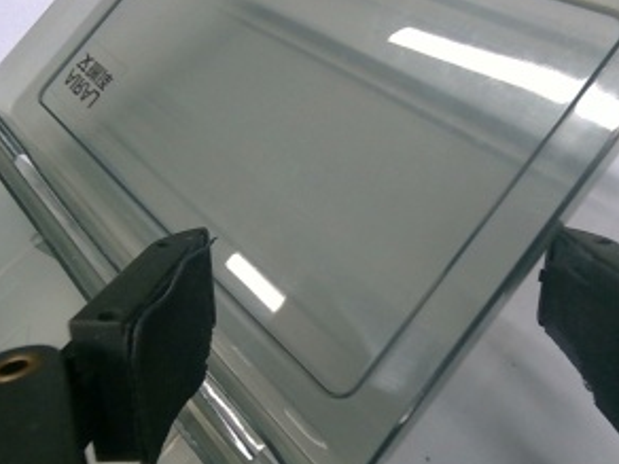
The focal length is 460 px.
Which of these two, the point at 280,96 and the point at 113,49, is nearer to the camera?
the point at 280,96

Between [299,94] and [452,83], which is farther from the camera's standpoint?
[299,94]

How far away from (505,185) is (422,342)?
5.1 cm

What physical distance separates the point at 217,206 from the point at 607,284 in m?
0.126

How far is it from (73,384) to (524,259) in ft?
0.308

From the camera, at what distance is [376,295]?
0.121 meters

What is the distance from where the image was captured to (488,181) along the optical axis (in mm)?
128

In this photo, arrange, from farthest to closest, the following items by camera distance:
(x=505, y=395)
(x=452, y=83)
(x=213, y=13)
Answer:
(x=213, y=13) > (x=452, y=83) > (x=505, y=395)

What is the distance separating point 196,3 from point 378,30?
105 millimetres

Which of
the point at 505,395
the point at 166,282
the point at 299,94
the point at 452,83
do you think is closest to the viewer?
the point at 166,282

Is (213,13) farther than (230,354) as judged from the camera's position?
Yes

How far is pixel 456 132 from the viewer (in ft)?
0.478

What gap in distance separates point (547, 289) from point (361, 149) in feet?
0.286

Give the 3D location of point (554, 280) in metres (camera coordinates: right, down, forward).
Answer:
(0.047, 0.009, 0.085)

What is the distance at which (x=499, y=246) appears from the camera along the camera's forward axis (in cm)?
11.2

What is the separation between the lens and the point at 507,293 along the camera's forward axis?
0.110 m

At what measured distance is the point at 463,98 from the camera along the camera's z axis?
155 millimetres

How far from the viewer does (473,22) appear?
0.170m

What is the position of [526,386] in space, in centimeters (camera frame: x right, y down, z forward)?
(5.5, 3.9, 11.4)

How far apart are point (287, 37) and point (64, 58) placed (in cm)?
12.5

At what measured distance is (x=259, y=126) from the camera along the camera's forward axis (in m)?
0.179

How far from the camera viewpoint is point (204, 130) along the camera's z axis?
18.6 centimetres

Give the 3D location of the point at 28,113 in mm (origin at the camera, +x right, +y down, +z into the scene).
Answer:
(-135, -57, 228)
